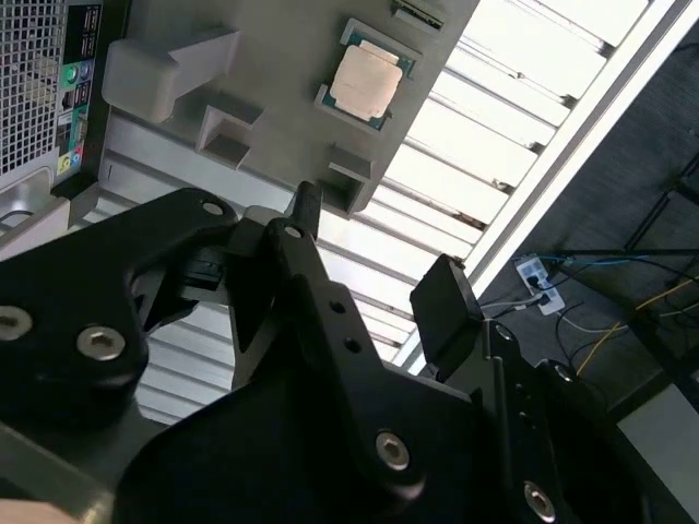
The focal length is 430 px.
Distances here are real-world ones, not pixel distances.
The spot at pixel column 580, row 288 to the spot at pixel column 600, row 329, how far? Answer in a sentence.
A string stretched from the spot at pixel column 580, row 288 to the spot at pixel column 600, row 329 would measure 21.6 cm.

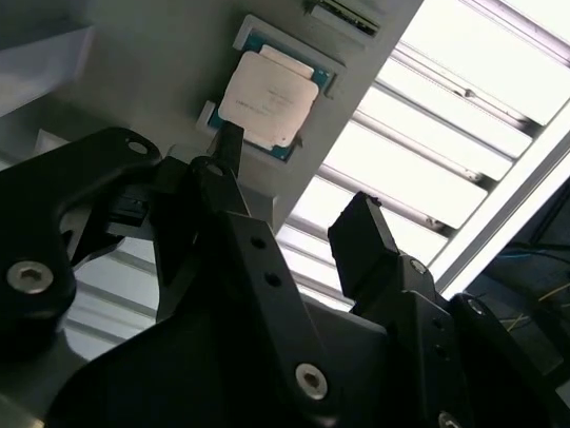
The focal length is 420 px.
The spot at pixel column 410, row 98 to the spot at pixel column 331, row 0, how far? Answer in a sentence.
A string stretched from the spot at pixel column 410, row 98 to the spot at pixel column 331, row 0 would measure 8.0 cm.

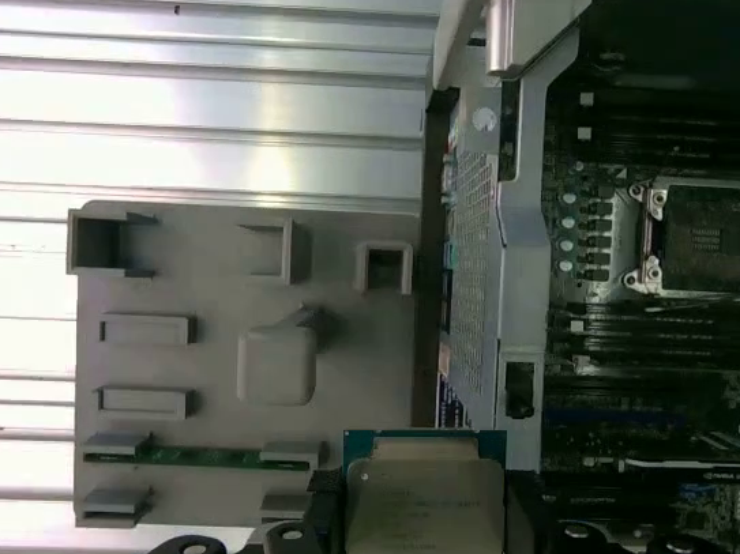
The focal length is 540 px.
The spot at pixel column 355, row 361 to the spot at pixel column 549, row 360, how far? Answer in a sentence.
A string stretched from the spot at pixel column 355, row 361 to the spot at pixel column 549, row 360 would measure 12.4 cm.

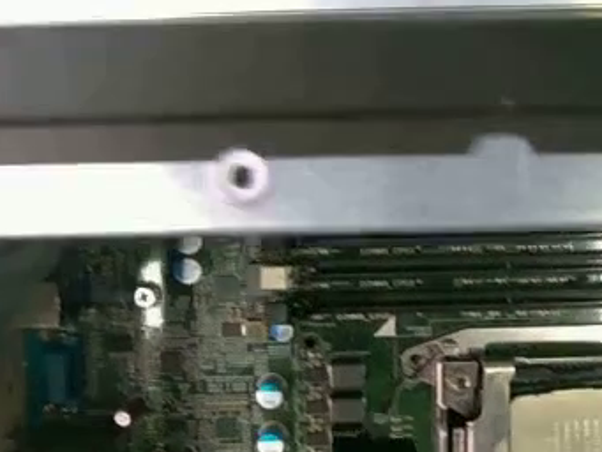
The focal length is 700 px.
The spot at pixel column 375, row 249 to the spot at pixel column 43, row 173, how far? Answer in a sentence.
A string stretched from the spot at pixel column 375, row 249 to the spot at pixel column 43, row 173 would measure 15.9 cm.

